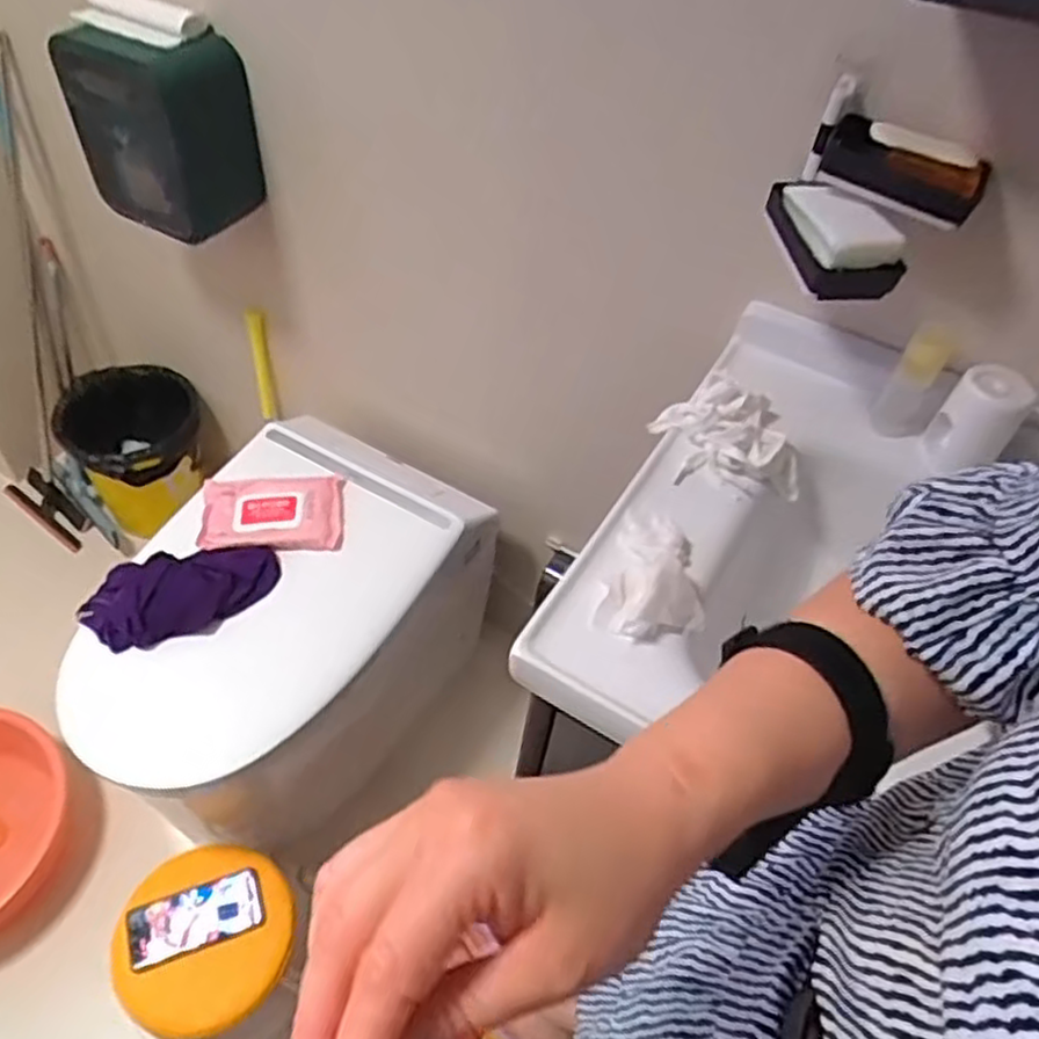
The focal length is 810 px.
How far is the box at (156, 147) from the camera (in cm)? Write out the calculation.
Edge pixels: (209, 27), (208, 239)
Actual size parallel to the image plane: about 29.4 cm
Size in the image = sqrt((209 - 208)^2 + (239 - 27)^2) = 212 px
Distance from the camera = focal length * actual size / size in the image = 810 * 29.4 / 212 = 112.3 cm
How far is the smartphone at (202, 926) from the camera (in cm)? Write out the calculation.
Edge pixels: (127, 944), (261, 895)
Actual size parallel to the image plane: about 19.1 cm
Size in the image = sqrt((261 - 127)^2 + (944 - 895)^2) = 143 px
Distance from the camera = focal length * actual size / size in the image = 810 * 19.1 / 143 = 108.2 cm
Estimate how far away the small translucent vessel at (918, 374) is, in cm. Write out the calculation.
Edge pixels: (944, 326), (879, 433)
Actual size parallel to the image plane: about 12.0 cm
Size in the image = sqrt((944 - 879)^2 + (433 - 326)^2) = 125 px
Distance from the camera = focal length * actual size / size in the image = 810 * 12.0 / 125 = 77.8 cm
